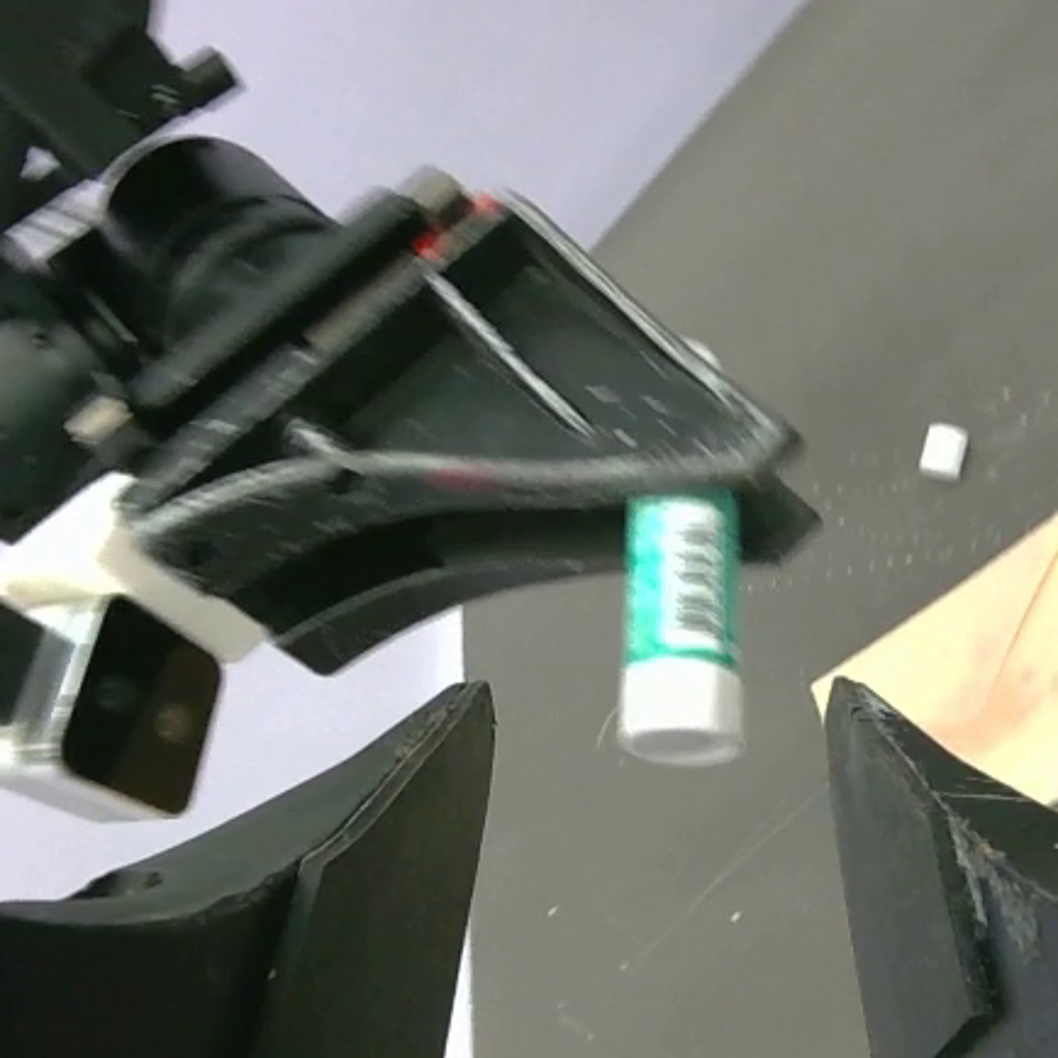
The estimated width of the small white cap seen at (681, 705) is 2.0 cm.
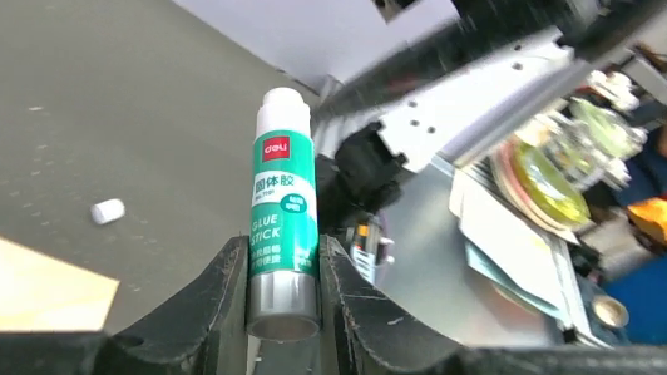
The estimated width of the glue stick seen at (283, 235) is 2.0 cm.
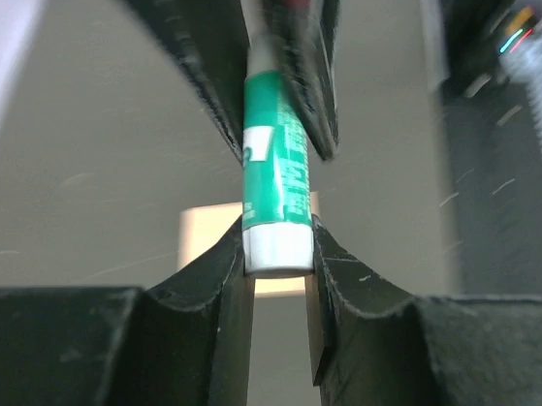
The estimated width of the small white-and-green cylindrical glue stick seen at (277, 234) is 1.9 cm.
